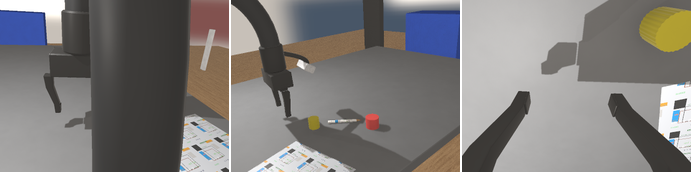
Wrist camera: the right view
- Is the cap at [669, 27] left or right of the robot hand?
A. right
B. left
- A
